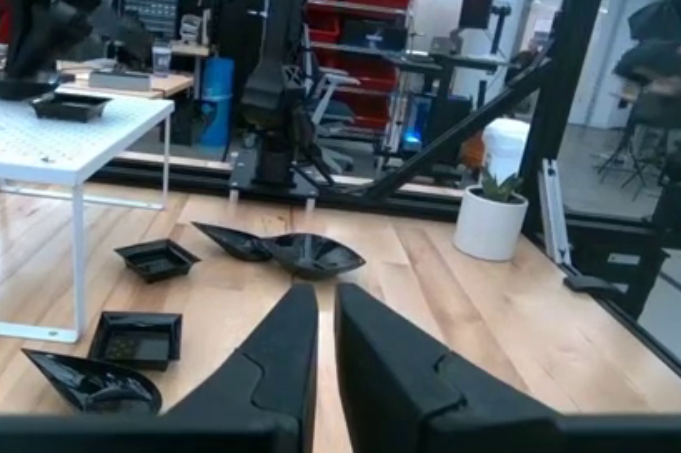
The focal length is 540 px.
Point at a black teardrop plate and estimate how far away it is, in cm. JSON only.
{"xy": [102, 387], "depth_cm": 33.0}
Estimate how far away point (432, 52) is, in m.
3.402
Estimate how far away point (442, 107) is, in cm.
329.6
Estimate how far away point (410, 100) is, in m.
3.355
